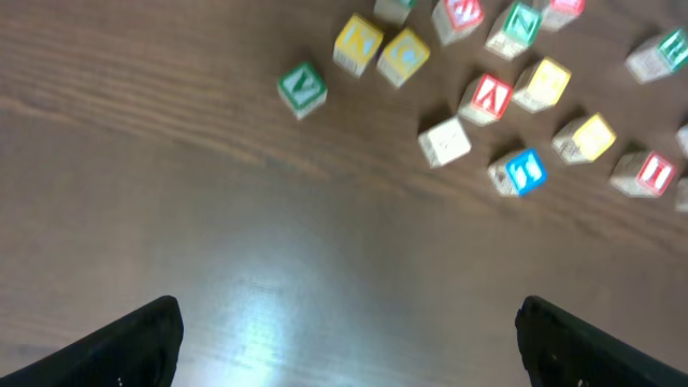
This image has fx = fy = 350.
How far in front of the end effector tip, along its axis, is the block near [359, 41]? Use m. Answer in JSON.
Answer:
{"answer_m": 0.238}
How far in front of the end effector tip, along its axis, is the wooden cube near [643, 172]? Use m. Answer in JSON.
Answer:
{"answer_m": 0.216}
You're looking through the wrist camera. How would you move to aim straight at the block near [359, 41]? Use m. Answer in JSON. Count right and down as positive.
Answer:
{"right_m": 0.010, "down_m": -0.059}
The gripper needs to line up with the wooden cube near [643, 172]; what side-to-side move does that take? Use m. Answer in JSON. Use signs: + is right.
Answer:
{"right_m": 0.266}
